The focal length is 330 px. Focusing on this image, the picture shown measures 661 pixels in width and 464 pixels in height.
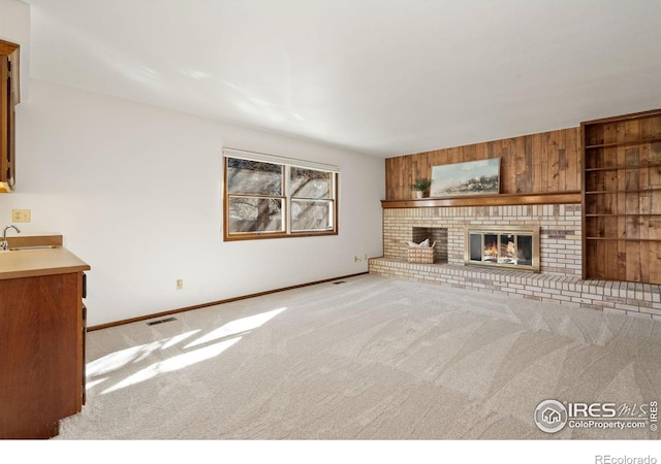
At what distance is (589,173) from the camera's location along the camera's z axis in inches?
178

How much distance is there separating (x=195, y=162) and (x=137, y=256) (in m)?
1.27

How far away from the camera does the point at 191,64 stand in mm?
2707

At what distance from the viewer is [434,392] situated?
2121 millimetres

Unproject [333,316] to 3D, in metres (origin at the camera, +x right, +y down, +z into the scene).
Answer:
(0.03, 0.95, 3.78)

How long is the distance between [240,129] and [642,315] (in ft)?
17.3

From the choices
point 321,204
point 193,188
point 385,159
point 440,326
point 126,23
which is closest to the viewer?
point 126,23

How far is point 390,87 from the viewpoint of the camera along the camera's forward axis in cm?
320

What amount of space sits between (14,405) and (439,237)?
246 inches

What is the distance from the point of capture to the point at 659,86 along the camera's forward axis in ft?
10.7

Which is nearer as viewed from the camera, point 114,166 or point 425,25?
point 425,25

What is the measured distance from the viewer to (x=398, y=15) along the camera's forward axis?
2078mm

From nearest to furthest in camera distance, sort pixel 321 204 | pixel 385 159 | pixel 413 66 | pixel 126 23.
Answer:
pixel 126 23 → pixel 413 66 → pixel 321 204 → pixel 385 159

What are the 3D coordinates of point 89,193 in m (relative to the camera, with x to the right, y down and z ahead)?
(-2.36, -0.38, 3.27)

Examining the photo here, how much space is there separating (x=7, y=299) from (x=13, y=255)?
1.01 m

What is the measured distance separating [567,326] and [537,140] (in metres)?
2.85

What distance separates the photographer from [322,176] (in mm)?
5809

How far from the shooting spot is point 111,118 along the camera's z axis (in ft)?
11.1

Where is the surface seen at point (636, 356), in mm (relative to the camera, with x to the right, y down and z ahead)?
(2429, 987, 2645)

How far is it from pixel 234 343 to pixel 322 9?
104 inches

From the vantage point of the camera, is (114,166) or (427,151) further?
(427,151)

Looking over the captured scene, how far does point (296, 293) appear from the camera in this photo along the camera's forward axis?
191 inches

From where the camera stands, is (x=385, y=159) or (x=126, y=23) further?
(x=385, y=159)
